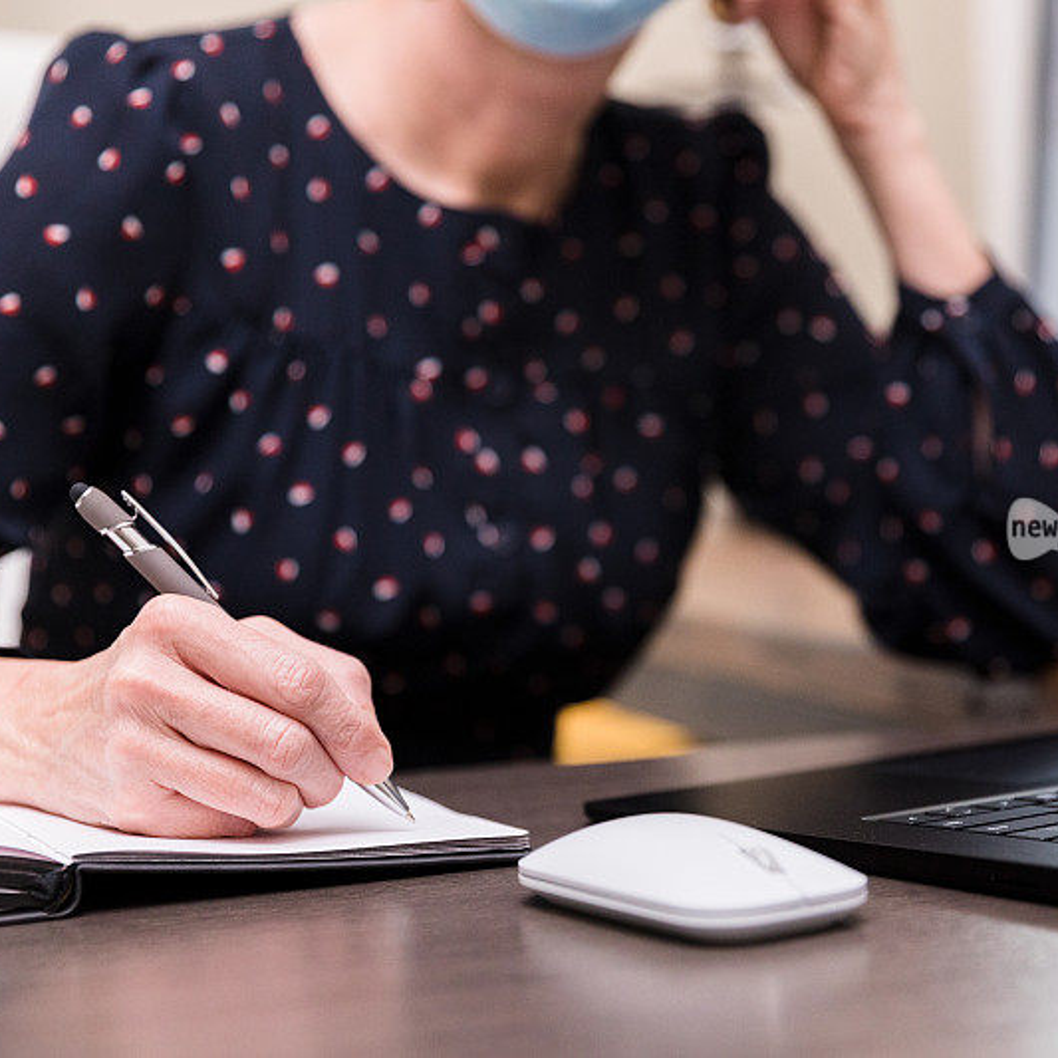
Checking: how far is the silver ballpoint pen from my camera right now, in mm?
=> 863 millimeters
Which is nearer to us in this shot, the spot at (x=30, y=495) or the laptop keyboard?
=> The laptop keyboard
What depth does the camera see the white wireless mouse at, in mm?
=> 754 millimeters
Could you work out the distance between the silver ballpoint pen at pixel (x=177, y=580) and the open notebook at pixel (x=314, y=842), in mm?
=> 97 millimeters
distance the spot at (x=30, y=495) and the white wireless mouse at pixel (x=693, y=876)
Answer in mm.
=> 468 millimeters
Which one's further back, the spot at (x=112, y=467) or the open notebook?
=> The spot at (x=112, y=467)
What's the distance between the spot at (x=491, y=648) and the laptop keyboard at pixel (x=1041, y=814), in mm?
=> 428 millimeters
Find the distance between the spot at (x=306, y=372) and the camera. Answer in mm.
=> 1209 millimeters
